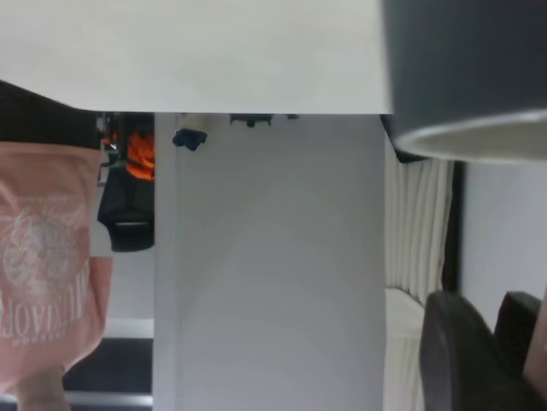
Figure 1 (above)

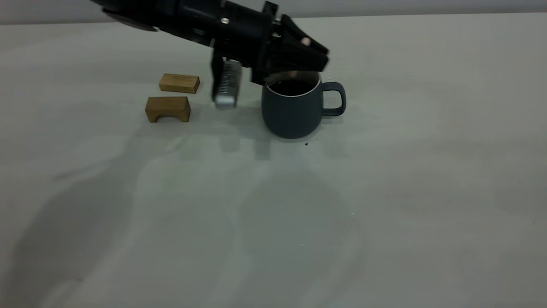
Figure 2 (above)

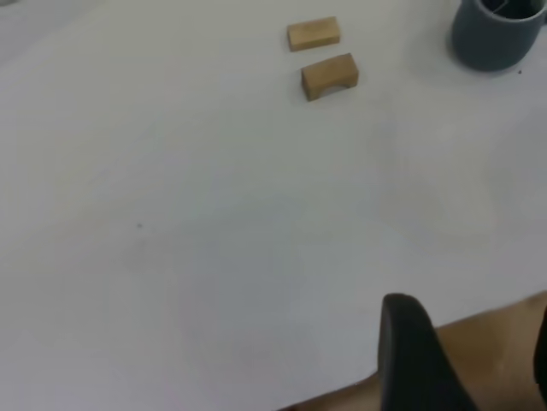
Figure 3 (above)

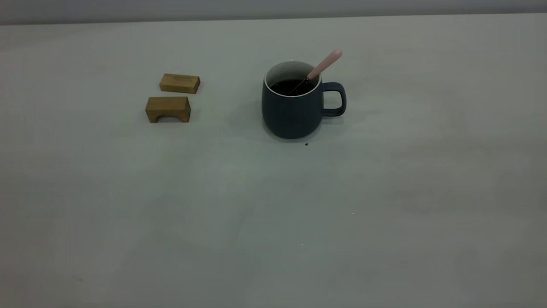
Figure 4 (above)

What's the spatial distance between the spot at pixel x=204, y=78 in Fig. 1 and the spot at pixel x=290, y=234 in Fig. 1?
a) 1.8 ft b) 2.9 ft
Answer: b
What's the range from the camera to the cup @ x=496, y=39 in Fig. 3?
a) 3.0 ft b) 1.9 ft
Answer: b
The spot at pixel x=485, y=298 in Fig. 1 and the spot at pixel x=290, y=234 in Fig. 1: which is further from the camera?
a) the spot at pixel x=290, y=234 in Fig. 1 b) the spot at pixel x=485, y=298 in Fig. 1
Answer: a
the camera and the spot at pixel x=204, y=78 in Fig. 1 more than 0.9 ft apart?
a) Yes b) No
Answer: a
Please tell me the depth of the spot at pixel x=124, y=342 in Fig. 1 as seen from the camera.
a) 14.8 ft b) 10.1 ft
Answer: b
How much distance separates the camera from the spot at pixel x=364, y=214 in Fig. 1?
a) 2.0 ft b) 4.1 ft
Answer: b
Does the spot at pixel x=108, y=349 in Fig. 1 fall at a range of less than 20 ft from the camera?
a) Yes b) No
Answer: a
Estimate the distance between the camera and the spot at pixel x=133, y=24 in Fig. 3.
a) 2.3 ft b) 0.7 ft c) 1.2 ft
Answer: a
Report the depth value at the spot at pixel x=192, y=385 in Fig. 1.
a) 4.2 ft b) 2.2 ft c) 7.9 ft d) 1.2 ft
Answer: a
